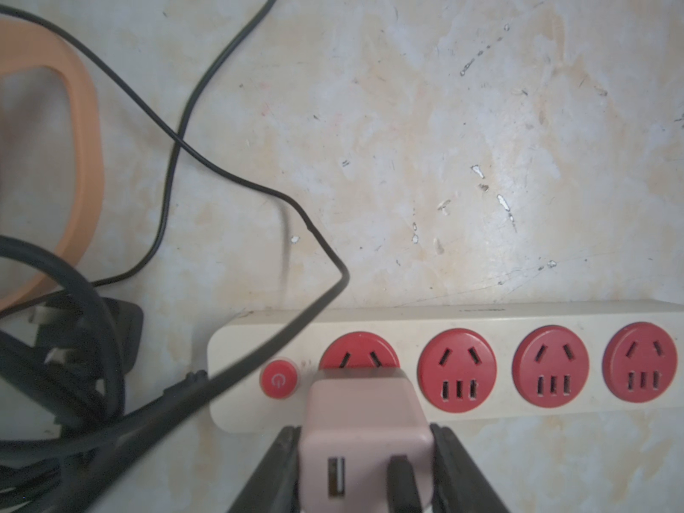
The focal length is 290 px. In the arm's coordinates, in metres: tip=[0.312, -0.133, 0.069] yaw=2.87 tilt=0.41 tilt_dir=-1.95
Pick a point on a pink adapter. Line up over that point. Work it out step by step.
Pink adapter: at (364, 413)
Going straight down, the gripper lands at: (358, 435)
Offset right in the image ≈ 0.002 m
Offset up in the image ≈ 0.009 m
Image right, in the arm's axes = (cos(yaw), sin(yaw)) = (cos(2.87), sin(2.87)) = (-0.963, 0.268)
Image up, in the arm's axes = (-sin(yaw), cos(yaw)) = (-0.268, -0.963)
Move = offset right × image right + offset up × image up = 0.002 × (-0.963, 0.268) + 0.009 × (-0.268, -0.963) = (-0.004, -0.008) m
Target = tip + move = (0.312, -0.133) + (-0.004, -0.008) = (0.308, -0.141) m
Length of the move = √((-0.004)² + (-0.008)²) = 0.009 m
Lined up to begin with (within 0.02 m)? 0.009 < 0.02, so yes
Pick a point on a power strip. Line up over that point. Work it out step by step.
Power strip: at (510, 317)
Going straight down, the gripper lands at: (358, 435)
Offset right in the image ≈ 0.072 m
Offset up in the image ≈ 0.027 m
Image right, in the arm's axes = (cos(yaw), sin(yaw)) = (cos(2.87), sin(2.87)) = (-0.963, 0.268)
Image up, in the arm's axes = (-sin(yaw), cos(yaw)) = (-0.268, -0.963)
Move = offset right × image right + offset up × image up = 0.072 × (-0.963, 0.268) + 0.027 × (-0.268, -0.963) = (-0.077, -0.007) m
Target = tip + move = (0.312, -0.133) + (-0.077, -0.007) = (0.235, -0.140) m
Length of the move = √((-0.077)² + (-0.007)²) = 0.077 m
Lined up to begin with (within 0.02 m)? 0.077 ≥ 0.02, so no
